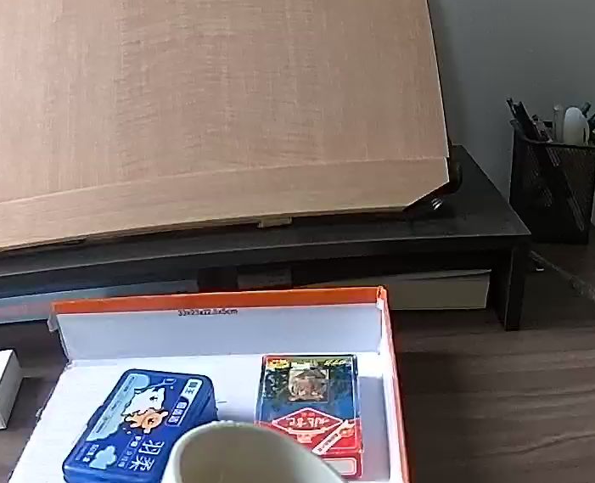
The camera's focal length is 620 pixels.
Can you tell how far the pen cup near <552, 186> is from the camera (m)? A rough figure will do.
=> approximately 0.54 m
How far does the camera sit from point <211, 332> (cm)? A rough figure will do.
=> approximately 42 cm
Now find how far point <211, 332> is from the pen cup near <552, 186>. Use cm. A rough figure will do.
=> approximately 33 cm
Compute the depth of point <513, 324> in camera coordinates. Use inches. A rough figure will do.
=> approximately 17 in
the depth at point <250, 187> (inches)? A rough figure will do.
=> approximately 17 in
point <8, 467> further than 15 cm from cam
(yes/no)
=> yes
